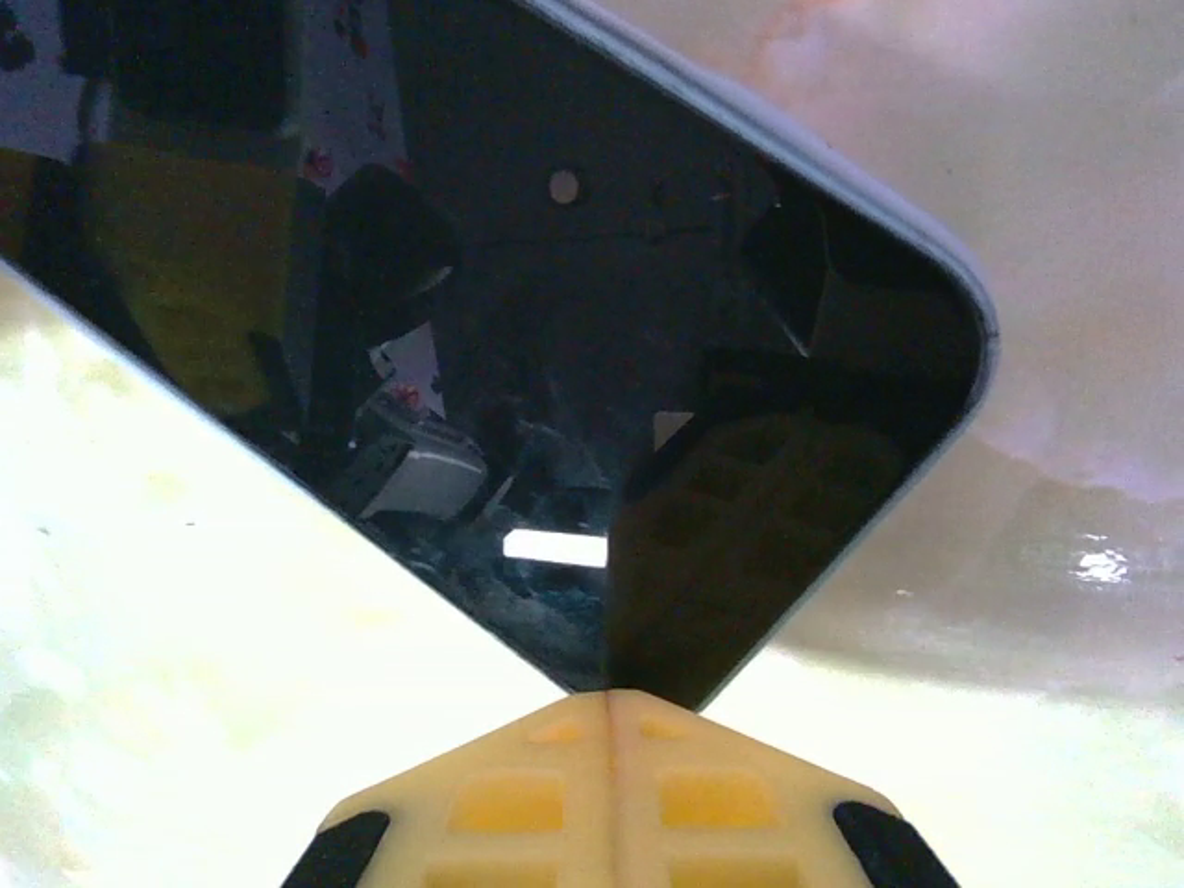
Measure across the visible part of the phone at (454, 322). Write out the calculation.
Actual size ≈ 7.9 cm
Opposite edges: (322, 497), (661, 50)
Size in the image = sqrt((661 - 322)^2 + (497 - 50)^2) = 561 px
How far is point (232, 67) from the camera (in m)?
0.091
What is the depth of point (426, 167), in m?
0.088
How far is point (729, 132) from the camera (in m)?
0.078
